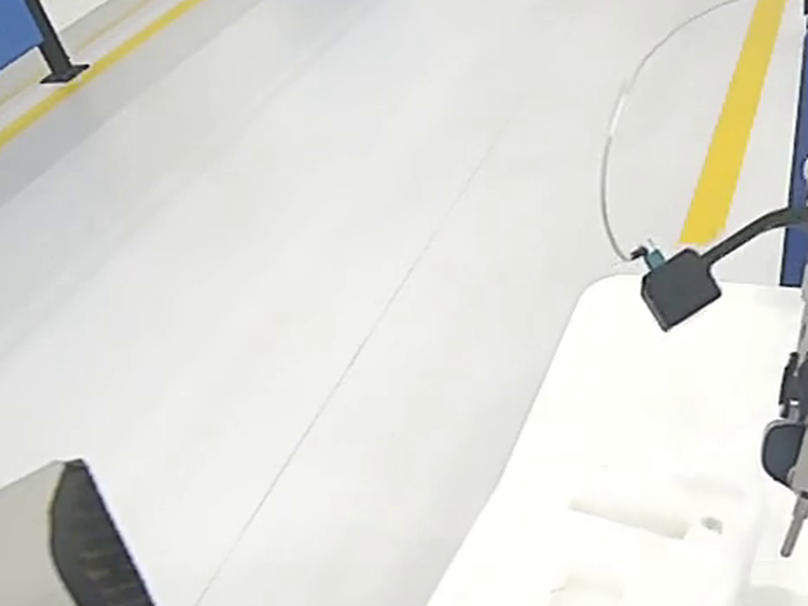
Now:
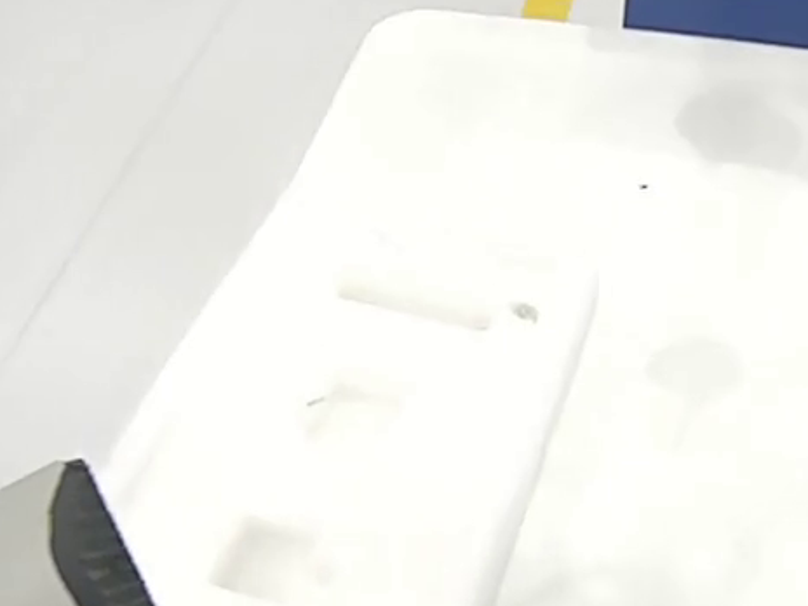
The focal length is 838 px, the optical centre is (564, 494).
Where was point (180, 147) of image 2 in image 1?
[394, 344]
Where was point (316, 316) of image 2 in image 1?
[556, 522]
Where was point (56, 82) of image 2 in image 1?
[297, 290]
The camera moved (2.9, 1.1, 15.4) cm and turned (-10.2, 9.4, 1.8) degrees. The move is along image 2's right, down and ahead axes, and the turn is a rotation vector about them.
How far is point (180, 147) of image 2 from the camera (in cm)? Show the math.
Match in image 1: (394, 344)
Lens distortion: too large to triangulate
Depth ≈ 149.0 cm
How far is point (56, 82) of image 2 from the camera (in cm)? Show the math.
Match in image 1: (297, 290)
Lens distortion: too large to triangulate
Depth ≈ 158.1 cm
